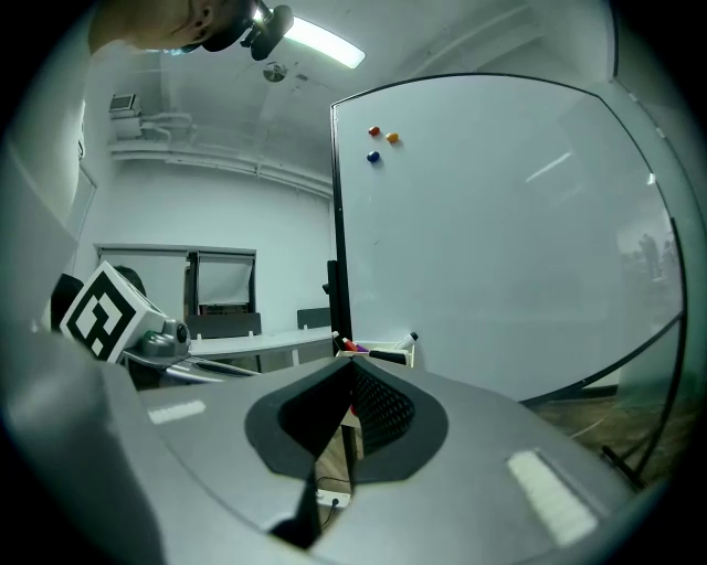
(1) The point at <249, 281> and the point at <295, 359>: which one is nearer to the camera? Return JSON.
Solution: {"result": "point at <295, 359>"}
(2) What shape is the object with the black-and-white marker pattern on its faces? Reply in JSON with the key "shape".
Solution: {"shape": "cube"}
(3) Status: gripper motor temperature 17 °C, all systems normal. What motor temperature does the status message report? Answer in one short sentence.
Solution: The gripper motor temperature is 17 °C.
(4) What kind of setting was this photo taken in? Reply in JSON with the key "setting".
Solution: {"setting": "indoor room, such as an office or lab"}
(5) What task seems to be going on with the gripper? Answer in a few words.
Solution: Reaching toward a container of pens
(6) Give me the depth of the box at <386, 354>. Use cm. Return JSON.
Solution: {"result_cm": 21}
